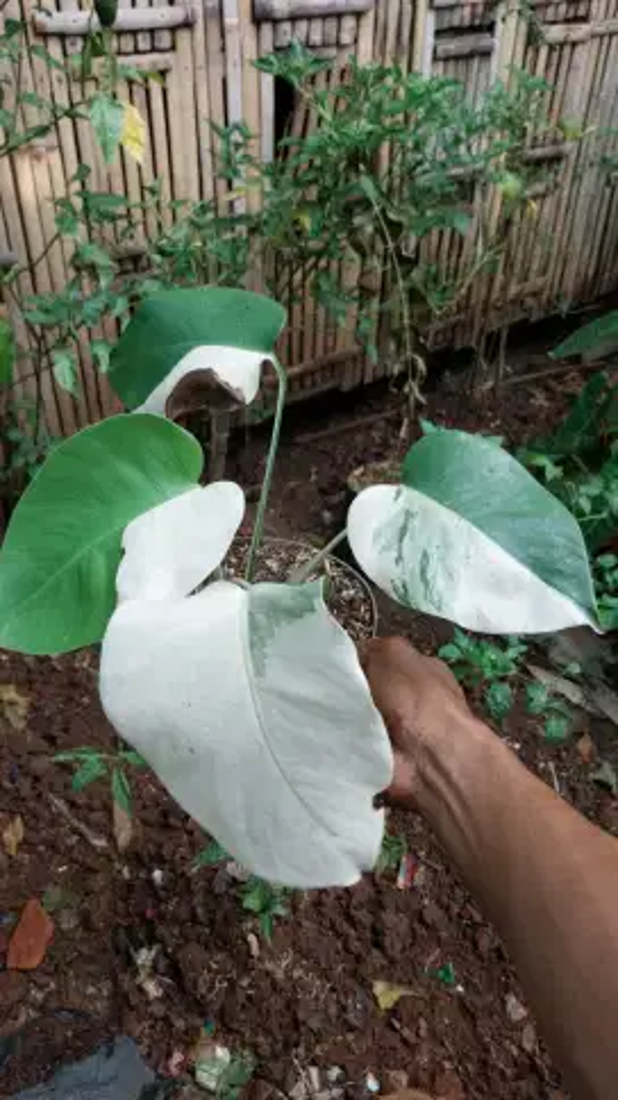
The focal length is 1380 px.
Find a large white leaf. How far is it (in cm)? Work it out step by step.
Pixel: (255, 726)
Edge pixels: (155, 603), (369, 867)
Apparent size = sqrt((369 - 155)^2 + (867 - 603)^2) = 340 px
Actual size: about 16.4 cm
Distance = focal length * actual size / apparent size = 1380 * 16.4 / 340 = 66.6 cm
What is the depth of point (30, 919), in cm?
108.1
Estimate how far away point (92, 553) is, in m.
0.791
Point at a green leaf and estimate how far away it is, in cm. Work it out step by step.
Pixel: (473, 539)
Edge pixels: (364, 489), (594, 601)
Apparent size = sqrt((594 - 364)^2 + (601 - 489)^2) = 256 px
Actual size: about 14.3 cm
Distance = focal length * actual size / apparent size = 1380 * 14.3 / 256 = 77.1 cm
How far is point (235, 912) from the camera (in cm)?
109.7
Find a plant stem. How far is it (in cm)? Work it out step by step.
Pixel: (269, 469)
Edge pixels: (248, 580), (278, 360)
Apparent size = sqrt((278 - 248)^2 + (580 - 360)^2) = 222 px
Actual size: about 13.9 cm
Distance = focal length * actual size / apparent size = 1380 * 13.9 / 222 = 86.4 cm
